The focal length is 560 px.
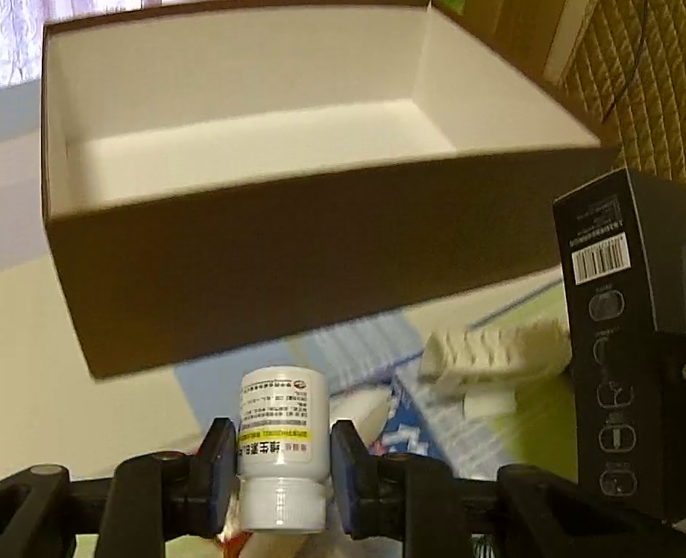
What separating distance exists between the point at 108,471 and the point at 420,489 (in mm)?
219

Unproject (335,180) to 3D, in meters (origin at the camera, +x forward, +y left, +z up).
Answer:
(0.250, 0.003, 0.045)

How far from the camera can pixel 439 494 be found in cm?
8.7

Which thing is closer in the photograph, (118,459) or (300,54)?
(118,459)

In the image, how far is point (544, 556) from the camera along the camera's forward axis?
0.216ft

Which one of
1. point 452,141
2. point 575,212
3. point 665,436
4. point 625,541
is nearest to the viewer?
point 625,541

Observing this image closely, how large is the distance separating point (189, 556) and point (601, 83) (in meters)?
0.955

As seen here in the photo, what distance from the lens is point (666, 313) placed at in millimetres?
171

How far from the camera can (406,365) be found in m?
0.332

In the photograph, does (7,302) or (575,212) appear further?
(7,302)

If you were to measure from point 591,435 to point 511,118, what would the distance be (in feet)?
0.986

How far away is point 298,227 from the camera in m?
0.263

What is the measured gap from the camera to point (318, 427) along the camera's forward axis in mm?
146

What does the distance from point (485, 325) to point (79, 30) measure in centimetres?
36.7

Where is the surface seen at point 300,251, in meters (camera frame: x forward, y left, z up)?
(0.277, 0.021, 0.014)

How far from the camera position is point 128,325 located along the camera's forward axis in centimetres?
26.4

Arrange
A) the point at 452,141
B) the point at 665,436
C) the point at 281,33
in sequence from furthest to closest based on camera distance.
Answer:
the point at 452,141
the point at 281,33
the point at 665,436

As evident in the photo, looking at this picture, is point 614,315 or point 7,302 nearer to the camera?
point 614,315

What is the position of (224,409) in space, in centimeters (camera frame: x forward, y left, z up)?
(29.1, 6.4, -7.1)

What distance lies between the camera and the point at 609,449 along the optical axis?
18.0 cm

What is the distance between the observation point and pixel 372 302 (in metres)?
0.339

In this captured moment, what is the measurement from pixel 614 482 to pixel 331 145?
368 millimetres
